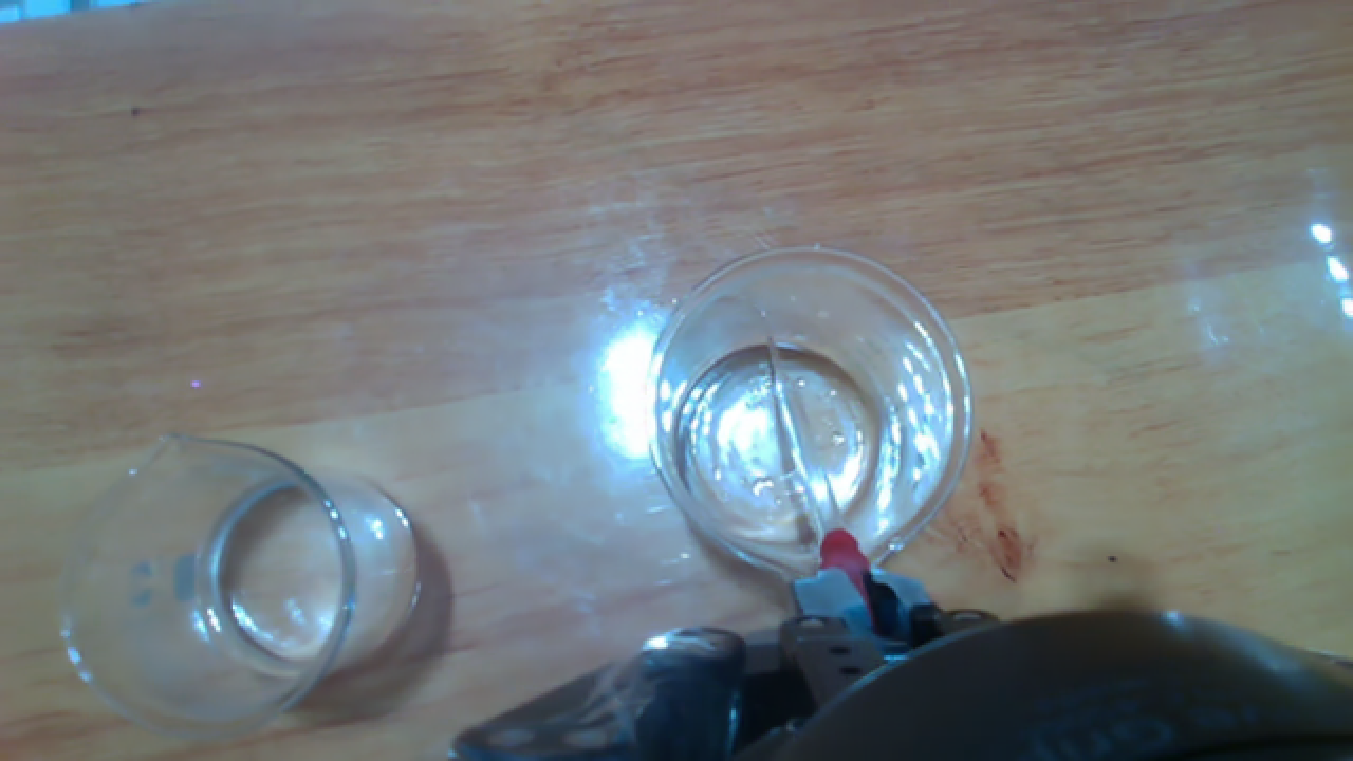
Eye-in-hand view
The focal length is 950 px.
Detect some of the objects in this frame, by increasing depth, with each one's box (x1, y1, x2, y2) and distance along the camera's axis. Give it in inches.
- clear glass beaker: [61, 435, 419, 740]; 12.2 in
- clear glass beaker: [651, 247, 970, 577]; 12.8 in

